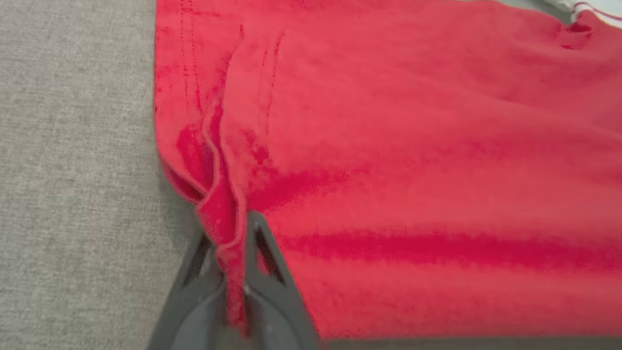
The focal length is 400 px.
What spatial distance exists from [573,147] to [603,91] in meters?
0.073

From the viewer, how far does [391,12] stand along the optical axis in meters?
0.239

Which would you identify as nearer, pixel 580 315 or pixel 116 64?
pixel 580 315

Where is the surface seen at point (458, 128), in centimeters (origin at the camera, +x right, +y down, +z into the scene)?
(5.9, -1.9, 17.5)

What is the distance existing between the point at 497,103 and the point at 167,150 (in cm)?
14.4

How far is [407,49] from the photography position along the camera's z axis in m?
0.215

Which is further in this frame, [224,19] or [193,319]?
[224,19]

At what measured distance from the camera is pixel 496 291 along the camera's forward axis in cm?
13.7

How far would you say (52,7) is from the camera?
0.180 meters

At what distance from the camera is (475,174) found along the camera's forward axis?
0.548ft

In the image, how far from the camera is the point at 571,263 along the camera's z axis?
15.1 centimetres

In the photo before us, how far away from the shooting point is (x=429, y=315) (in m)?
0.128

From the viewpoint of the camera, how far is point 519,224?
150 millimetres

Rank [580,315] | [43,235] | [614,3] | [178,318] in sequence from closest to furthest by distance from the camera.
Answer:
[178,318], [43,235], [580,315], [614,3]

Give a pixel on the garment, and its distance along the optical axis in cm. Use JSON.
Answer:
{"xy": [458, 125], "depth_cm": 17.6}

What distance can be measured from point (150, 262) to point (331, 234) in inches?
2.28

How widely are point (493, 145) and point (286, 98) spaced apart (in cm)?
8.6

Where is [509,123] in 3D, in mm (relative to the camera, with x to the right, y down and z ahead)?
(82, -21, 184)
